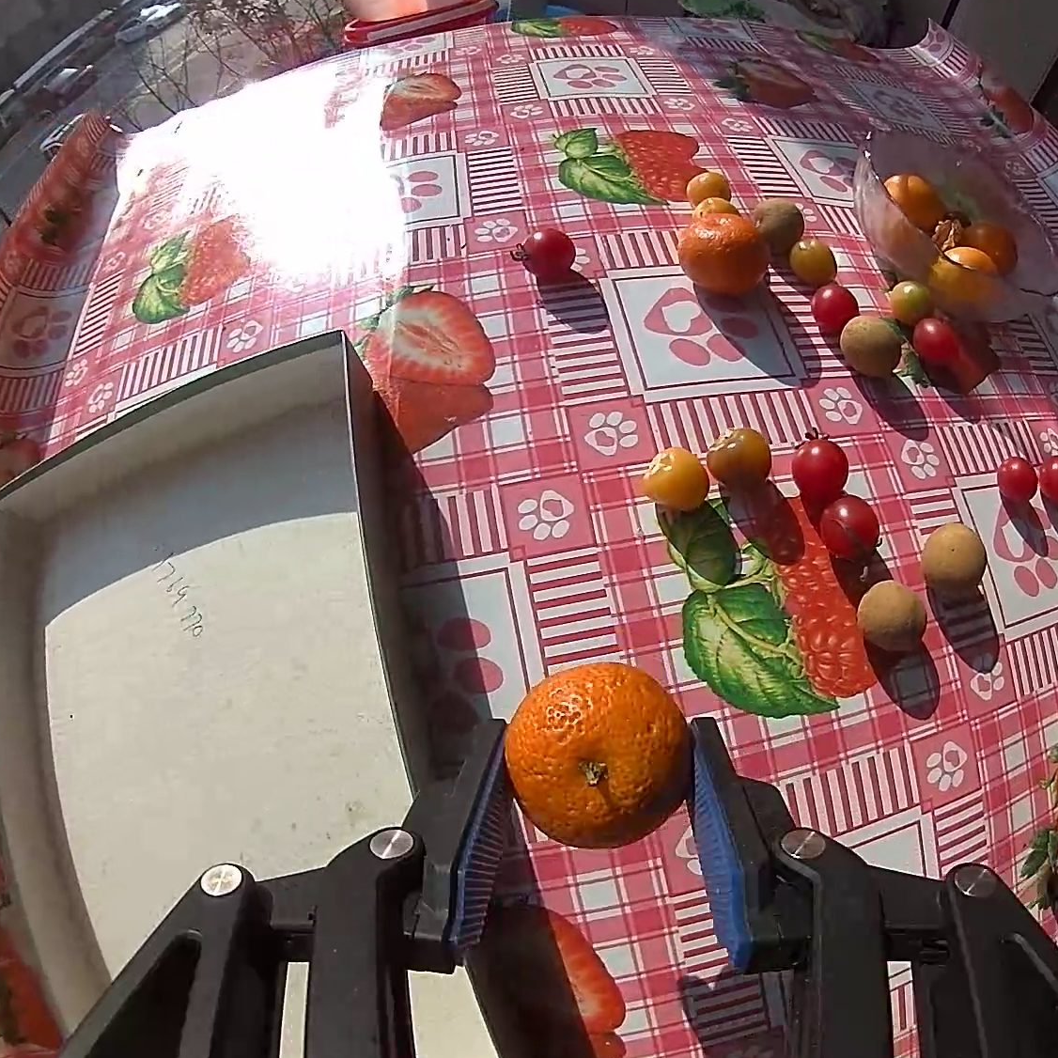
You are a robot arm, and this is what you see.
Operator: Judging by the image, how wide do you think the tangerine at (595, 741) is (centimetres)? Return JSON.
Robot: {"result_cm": 3.5}
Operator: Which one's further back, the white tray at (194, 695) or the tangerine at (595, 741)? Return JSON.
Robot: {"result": "white tray"}
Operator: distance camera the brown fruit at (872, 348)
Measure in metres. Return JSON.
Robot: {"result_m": 0.207}
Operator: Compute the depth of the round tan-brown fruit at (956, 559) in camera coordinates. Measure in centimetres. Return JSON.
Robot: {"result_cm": 18.2}
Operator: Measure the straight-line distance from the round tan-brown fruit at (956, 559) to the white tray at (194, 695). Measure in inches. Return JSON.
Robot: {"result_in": 11.2}
